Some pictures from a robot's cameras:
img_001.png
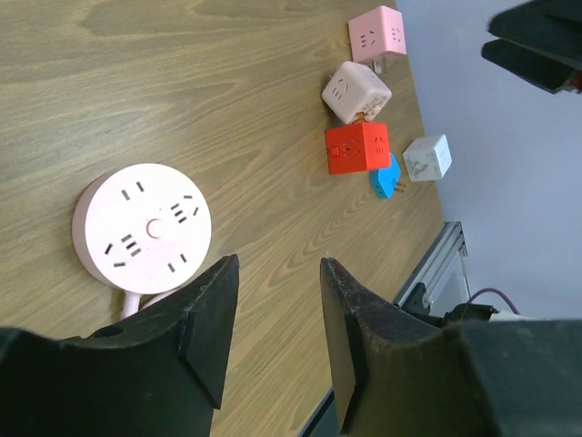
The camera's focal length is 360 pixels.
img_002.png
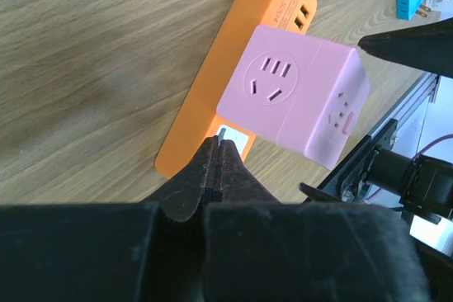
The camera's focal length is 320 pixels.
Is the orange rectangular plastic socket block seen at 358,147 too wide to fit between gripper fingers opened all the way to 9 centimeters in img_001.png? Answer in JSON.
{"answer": false}
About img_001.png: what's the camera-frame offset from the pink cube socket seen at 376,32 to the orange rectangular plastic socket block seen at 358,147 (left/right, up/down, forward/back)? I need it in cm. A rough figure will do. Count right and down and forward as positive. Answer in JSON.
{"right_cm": -3, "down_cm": 17, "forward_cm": -4}
